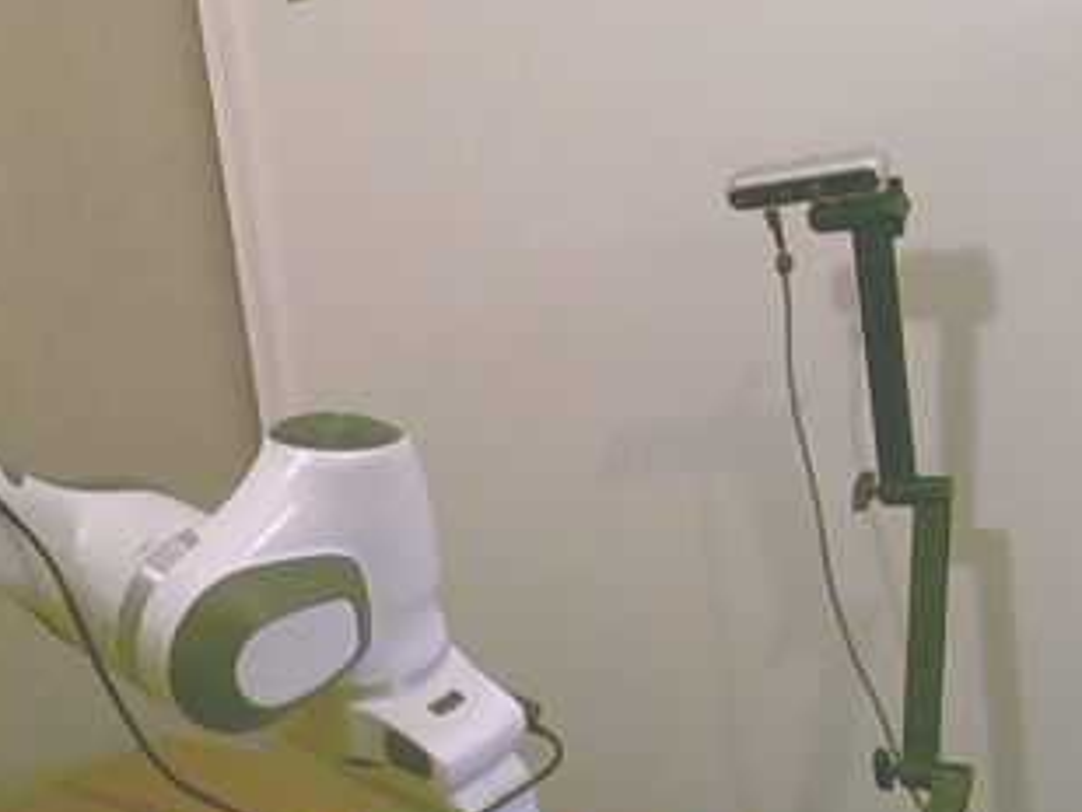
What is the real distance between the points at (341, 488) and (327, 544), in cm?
2.8
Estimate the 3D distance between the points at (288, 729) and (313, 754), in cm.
2.5
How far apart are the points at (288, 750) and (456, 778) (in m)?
0.164
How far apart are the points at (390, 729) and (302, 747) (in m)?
0.121
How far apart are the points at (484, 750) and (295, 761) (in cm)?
16.5
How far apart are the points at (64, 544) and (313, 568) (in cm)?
13.8
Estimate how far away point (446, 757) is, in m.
0.694
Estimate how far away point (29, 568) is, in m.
0.690
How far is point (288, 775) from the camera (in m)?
0.845
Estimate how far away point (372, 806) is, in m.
0.786
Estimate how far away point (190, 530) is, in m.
0.676
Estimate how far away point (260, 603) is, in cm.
63.1
